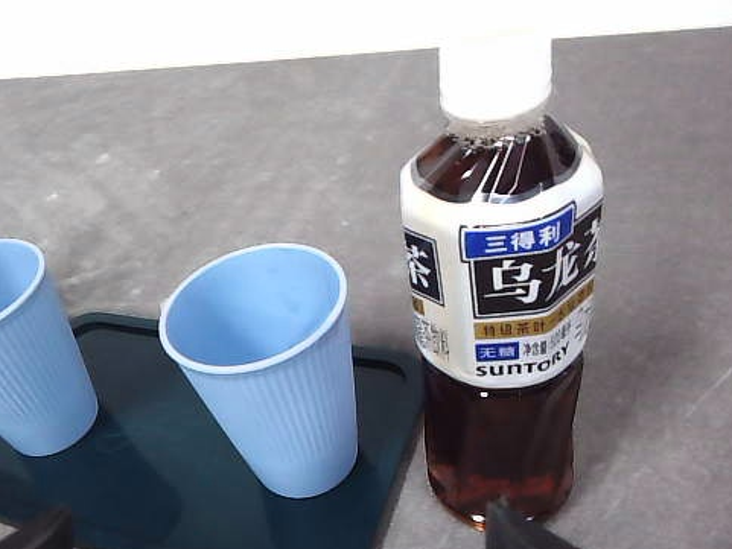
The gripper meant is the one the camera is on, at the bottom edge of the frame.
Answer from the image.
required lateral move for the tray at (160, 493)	left
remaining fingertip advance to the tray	21.2 centimeters
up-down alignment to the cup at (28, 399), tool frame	down by 7.8 centimeters
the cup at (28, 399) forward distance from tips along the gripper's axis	23.0 centimeters
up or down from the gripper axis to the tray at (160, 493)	down
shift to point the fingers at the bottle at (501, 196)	right by 6.3 centimeters, then up by 4.5 centimeters
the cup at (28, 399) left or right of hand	left
